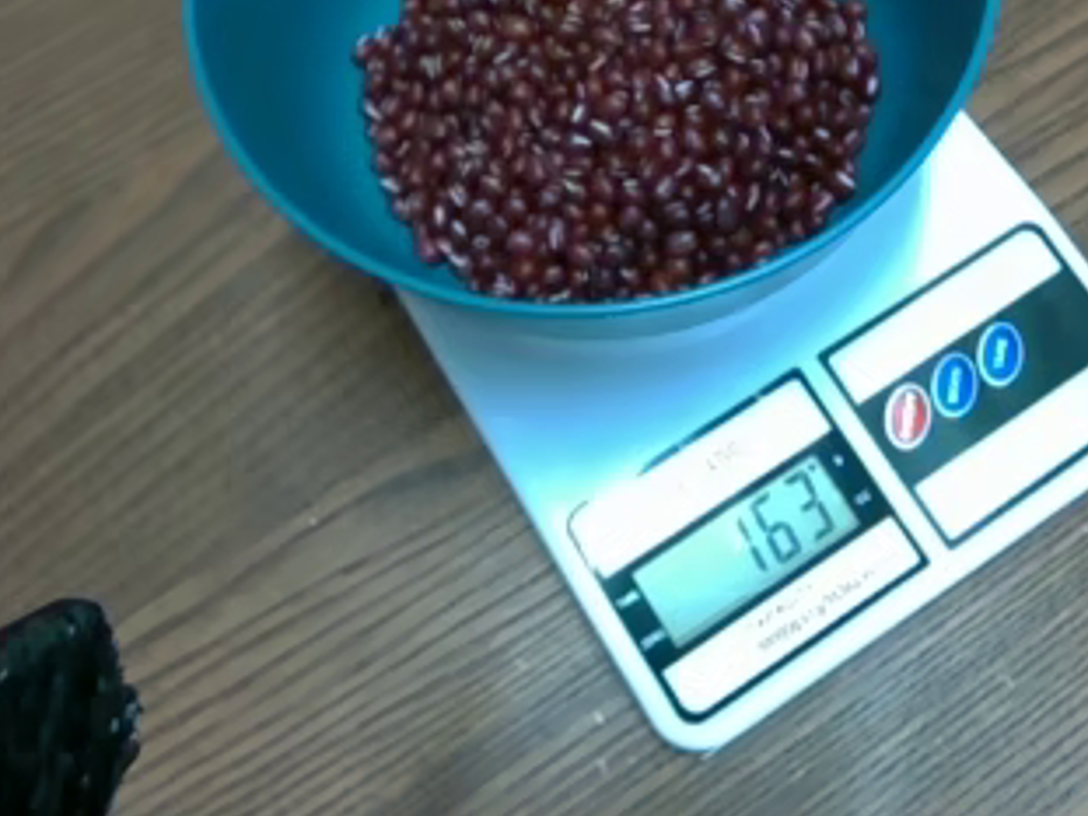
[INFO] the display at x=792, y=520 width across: 0.8 inches
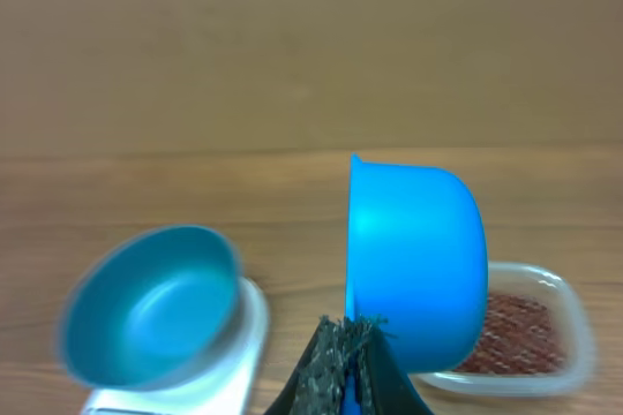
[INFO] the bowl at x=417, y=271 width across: 1.5 inches
